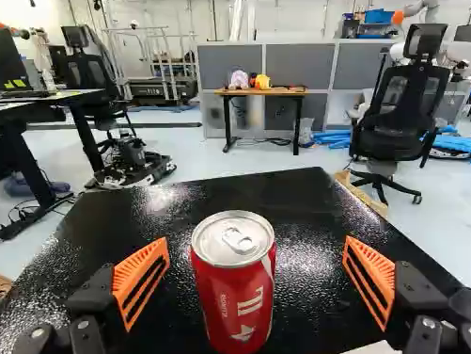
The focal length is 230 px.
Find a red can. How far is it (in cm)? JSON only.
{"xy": [235, 284], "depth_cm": 13.4}
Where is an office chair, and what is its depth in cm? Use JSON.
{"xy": [400, 111], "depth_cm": 153.1}
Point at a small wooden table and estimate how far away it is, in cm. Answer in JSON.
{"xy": [262, 91], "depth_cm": 235.6}
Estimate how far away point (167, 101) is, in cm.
534.2
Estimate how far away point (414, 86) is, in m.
1.37
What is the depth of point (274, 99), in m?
2.95
